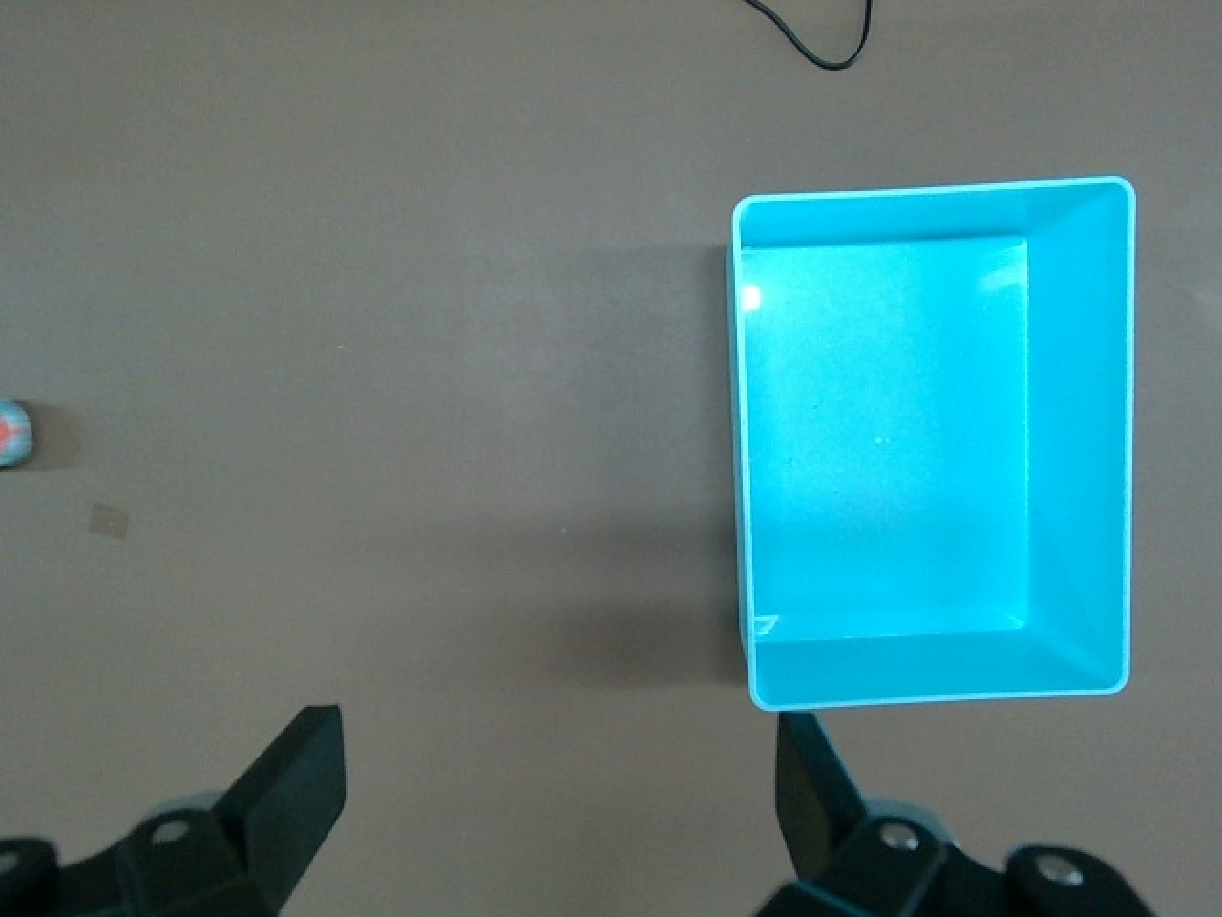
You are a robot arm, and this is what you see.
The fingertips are 0.40 metres off the table.
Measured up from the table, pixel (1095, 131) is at 0.00 metres.
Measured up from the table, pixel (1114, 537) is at 0.10 metres.
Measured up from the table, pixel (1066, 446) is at 0.05 metres.
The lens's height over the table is 0.55 metres.
